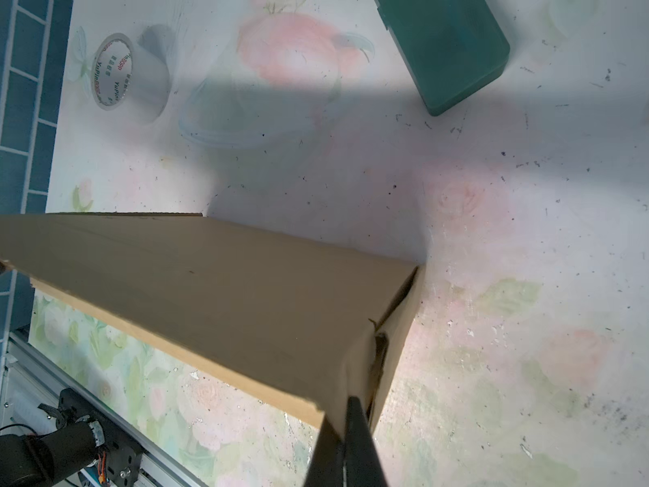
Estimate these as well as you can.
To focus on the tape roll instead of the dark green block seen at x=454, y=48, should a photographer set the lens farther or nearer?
farther
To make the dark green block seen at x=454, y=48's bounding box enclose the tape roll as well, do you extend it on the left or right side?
left
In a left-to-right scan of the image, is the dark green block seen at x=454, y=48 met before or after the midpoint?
after
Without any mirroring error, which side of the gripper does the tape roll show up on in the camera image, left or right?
left
